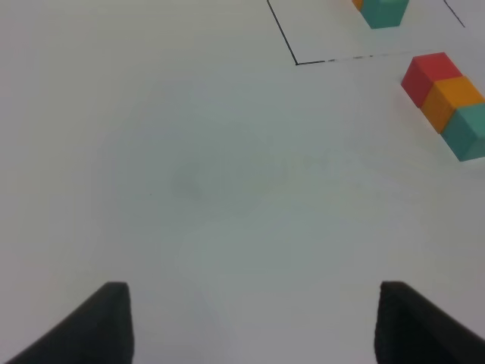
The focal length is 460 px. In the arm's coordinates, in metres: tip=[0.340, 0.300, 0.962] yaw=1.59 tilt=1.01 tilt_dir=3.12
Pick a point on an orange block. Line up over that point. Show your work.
Orange block: pixel (450, 94)
Where the gripper would land: below the picture
Error right in the picture ~ 0.213 m
Error up in the picture ~ 0.285 m
Picture right, in the arm's axes = (cos(yaw), sin(yaw)) = (cos(1.59), sin(1.59)) = (-0.019, 1.000)
Picture up, in the arm's axes = (-sin(yaw), cos(yaw)) = (-1.000, -0.019)
Move = error right * picture right + error up * picture up = 0.213 * (-0.019, 1.000) + 0.285 * (-1.000, -0.019) = (-0.289, 0.208) m
Goal = tip + move = (0.340, 0.300) + (-0.289, 0.208) = (0.051, 0.508) m
Length of the move = sqrt((-0.289)**2 + 0.208**2) = 0.356 m
Lined up before moving (within 0.02 m)? 0.356 >= 0.02, so no
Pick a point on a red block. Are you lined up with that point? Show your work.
Red block: pixel (428, 68)
Where the gripper would land: below the picture
Error right in the picture ~ 0.200 m
Error up in the picture ~ 0.323 m
Picture right, in the arm's axes = (cos(yaw), sin(yaw)) = (cos(1.59), sin(1.59)) = (-0.019, 1.000)
Picture up, in the arm's axes = (-sin(yaw), cos(yaw)) = (-1.000, -0.019)
Move = error right * picture right + error up * picture up = 0.200 * (-0.019, 1.000) + 0.323 * (-1.000, -0.019) = (-0.327, 0.194) m
Goal = tip + move = (0.340, 0.300) + (-0.327, 0.194) = (0.013, 0.494) m
Length of the move = sqrt((-0.327)**2 + 0.194**2) = 0.380 m
Lined up (within 0.02 m)? 0.380 >= 0.02, so no
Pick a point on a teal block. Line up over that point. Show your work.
Teal block: pixel (464, 133)
Where the gripper would land: below the picture
Error right in the picture ~ 0.220 m
Error up in the picture ~ 0.244 m
Picture right, in the arm's axes = (cos(yaw), sin(yaw)) = (cos(1.59), sin(1.59)) = (-0.019, 1.000)
Picture up, in the arm's axes = (-sin(yaw), cos(yaw)) = (-1.000, -0.019)
Move = error right * picture right + error up * picture up = 0.220 * (-0.019, 1.000) + 0.244 * (-1.000, -0.019) = (-0.248, 0.215) m
Goal = tip + move = (0.340, 0.300) + (-0.248, 0.215) = (0.092, 0.515) m
Length of the move = sqrt((-0.248)**2 + 0.215**2) = 0.328 m
Lined up before moving (within 0.02 m)? 0.328 >= 0.02, so no
